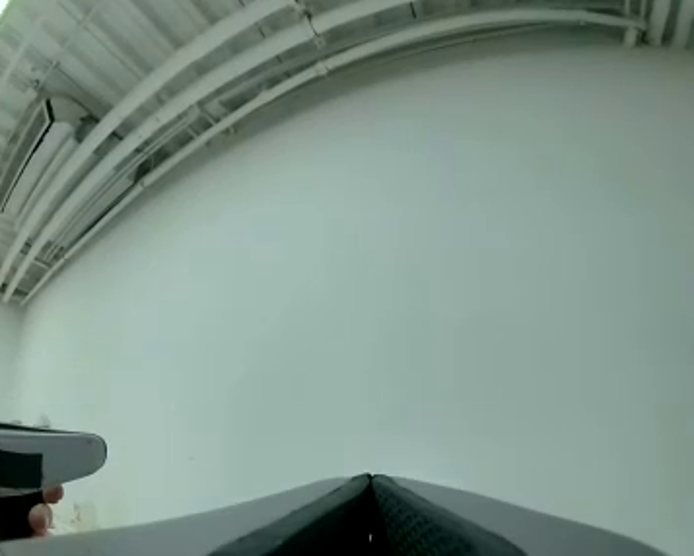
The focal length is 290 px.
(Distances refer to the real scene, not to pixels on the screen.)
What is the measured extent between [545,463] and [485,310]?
352mm

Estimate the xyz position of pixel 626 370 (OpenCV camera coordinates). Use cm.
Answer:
(57.3, 16.5, 42.8)

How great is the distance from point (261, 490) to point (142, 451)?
0.617 meters

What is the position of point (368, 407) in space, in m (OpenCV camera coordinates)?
(0.046, 0.293, 0.623)

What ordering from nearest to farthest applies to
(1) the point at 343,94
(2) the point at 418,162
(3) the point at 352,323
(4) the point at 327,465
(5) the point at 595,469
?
1. (5) the point at 595,469
2. (4) the point at 327,465
3. (3) the point at 352,323
4. (2) the point at 418,162
5. (1) the point at 343,94

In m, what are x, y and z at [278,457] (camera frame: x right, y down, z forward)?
(-0.184, 0.453, 0.656)

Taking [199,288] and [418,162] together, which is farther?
[199,288]

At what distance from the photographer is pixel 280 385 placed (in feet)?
2.448

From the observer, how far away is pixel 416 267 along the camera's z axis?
734 millimetres

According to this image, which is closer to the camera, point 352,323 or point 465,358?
point 465,358

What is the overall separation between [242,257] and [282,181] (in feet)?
1.092

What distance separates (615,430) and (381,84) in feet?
4.686

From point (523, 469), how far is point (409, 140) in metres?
0.991

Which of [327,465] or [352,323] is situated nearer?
[327,465]

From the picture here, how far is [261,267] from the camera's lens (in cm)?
97.1

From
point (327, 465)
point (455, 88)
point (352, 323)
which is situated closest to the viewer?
point (327, 465)

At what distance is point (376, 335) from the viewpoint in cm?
69.5

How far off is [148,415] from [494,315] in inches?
48.20

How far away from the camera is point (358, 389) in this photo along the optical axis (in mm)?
651

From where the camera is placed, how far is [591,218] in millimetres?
599

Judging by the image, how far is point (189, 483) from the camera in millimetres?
740

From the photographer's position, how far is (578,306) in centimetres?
53.1

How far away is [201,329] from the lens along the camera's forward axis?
38.51 inches
